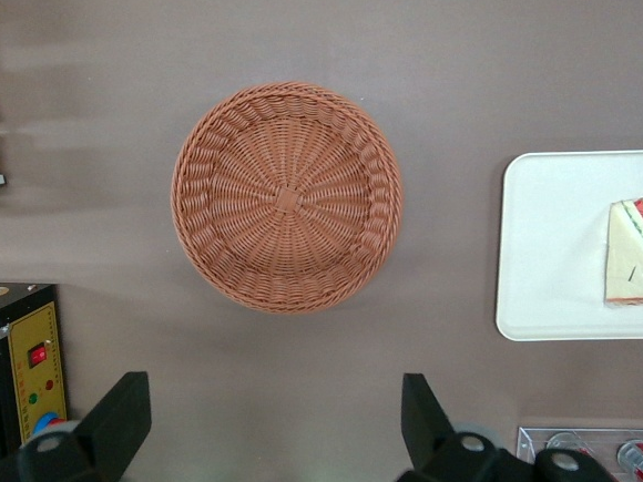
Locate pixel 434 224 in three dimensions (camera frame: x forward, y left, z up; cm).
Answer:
(60.2, -15.6, 2.3)

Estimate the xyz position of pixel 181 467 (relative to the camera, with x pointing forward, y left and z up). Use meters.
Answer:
(0.679, 0.225, -0.362)

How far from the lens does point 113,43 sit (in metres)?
0.56

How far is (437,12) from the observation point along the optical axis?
55.0 centimetres

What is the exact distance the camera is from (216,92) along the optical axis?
1.870 ft

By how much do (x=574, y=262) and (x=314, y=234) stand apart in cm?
36.7

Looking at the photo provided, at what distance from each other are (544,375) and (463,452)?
0.64 metres

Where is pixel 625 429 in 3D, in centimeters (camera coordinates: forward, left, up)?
(65.6, -45.9, -28.4)

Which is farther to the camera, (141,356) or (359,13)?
(141,356)

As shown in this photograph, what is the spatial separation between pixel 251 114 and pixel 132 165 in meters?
0.19

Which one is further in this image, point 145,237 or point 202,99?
point 145,237

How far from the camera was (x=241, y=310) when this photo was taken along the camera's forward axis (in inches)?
24.73

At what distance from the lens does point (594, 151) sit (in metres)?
0.58

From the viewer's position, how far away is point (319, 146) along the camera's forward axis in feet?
1.86

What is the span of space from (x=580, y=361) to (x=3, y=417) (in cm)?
78.4

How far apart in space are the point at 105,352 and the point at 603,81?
2.607ft

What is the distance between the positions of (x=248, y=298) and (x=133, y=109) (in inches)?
11.84

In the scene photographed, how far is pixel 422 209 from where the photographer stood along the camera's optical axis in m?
0.60

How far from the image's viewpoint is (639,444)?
0.65 meters

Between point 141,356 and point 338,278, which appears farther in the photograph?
point 141,356

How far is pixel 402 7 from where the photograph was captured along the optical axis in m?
0.55
